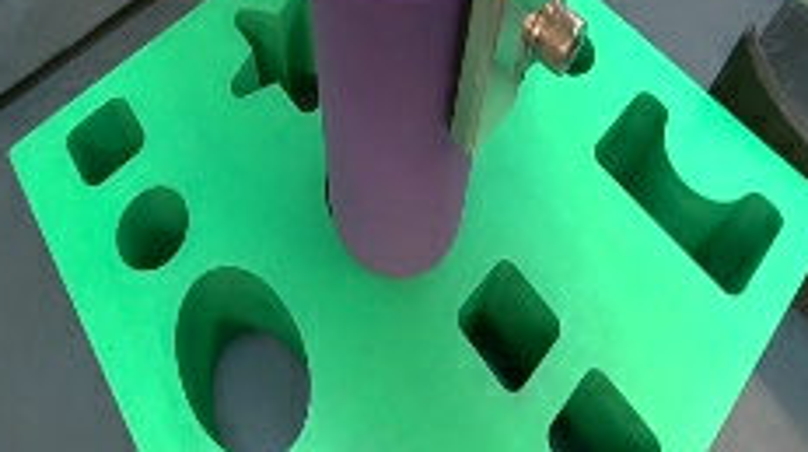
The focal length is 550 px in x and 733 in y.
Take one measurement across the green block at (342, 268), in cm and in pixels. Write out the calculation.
Physical span ≈ 26.8 cm
Edges: (61, 268), (806, 268)
Span in the image = 806 - 61 = 745 px
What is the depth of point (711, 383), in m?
0.18
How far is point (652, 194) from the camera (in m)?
0.23
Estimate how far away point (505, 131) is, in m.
0.22
